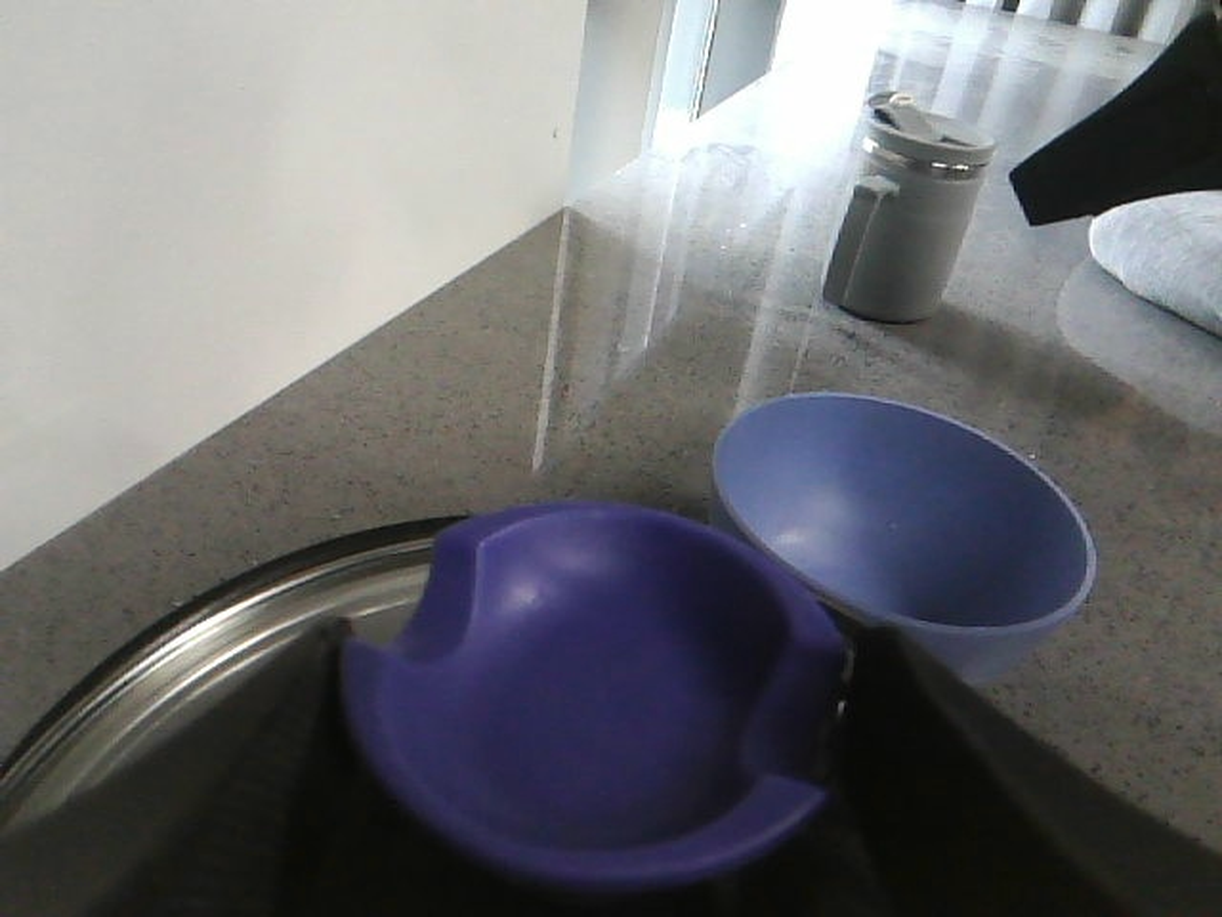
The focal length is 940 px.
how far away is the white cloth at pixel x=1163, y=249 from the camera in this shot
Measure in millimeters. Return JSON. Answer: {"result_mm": 719}
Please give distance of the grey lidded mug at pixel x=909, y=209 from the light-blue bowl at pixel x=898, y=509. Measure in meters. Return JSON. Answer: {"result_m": 0.252}
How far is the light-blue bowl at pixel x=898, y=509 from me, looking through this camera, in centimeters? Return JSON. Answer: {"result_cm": 44.3}
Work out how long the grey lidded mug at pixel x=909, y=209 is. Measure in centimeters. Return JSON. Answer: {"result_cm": 14.3}
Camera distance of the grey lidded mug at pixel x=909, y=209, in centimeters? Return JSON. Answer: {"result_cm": 61.1}
